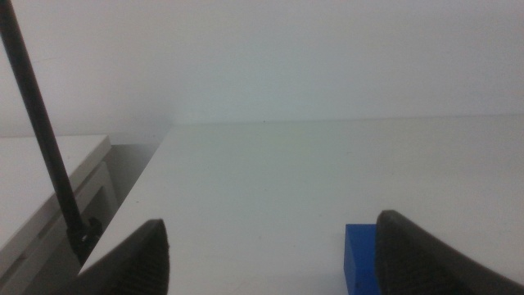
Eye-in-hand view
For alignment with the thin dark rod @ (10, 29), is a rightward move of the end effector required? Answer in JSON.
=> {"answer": false}
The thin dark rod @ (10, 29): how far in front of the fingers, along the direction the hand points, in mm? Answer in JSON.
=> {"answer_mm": 289}
